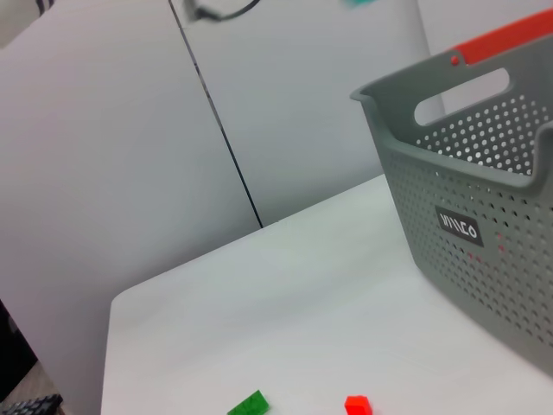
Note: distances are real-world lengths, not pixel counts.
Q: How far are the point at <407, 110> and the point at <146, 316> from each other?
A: 42.1 centimeters
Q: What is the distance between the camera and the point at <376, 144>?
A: 48.4 centimeters
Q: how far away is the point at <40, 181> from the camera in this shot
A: 76.4 centimeters
